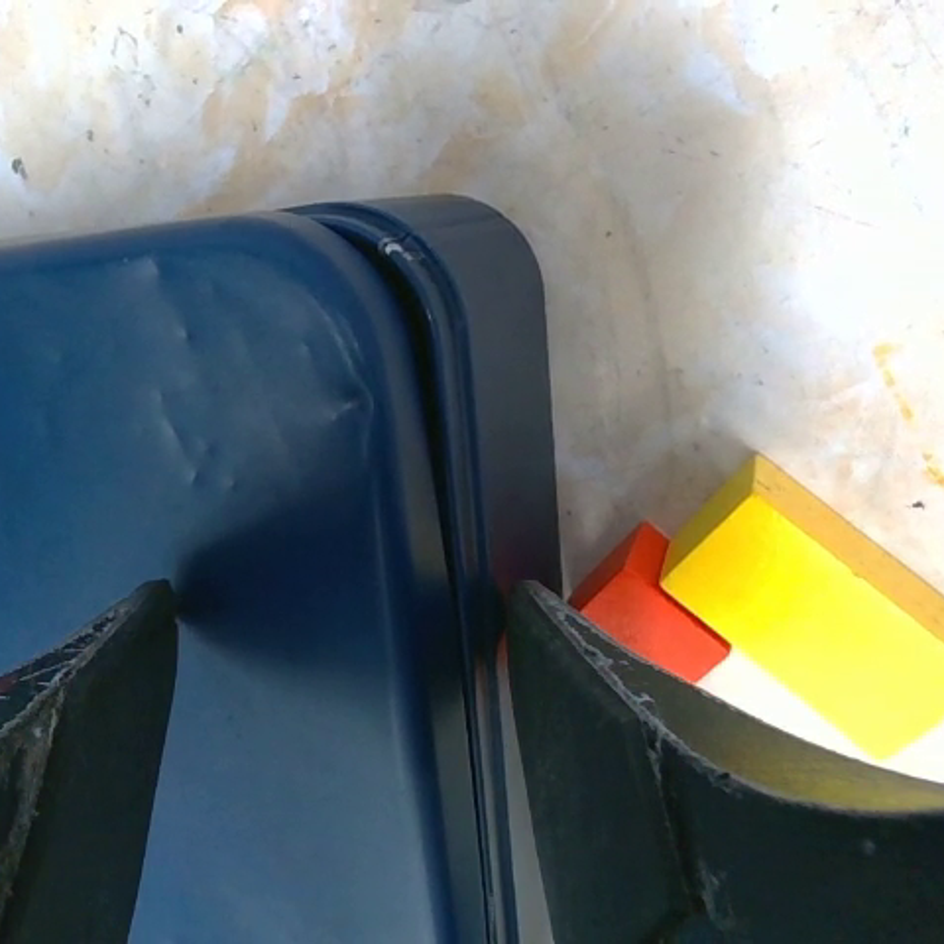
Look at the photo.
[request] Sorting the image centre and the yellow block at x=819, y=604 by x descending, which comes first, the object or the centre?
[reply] The object.
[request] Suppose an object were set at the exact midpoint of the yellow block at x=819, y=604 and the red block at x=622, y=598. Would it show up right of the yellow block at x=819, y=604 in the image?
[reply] No.
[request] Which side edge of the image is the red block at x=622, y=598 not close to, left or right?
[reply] Left.
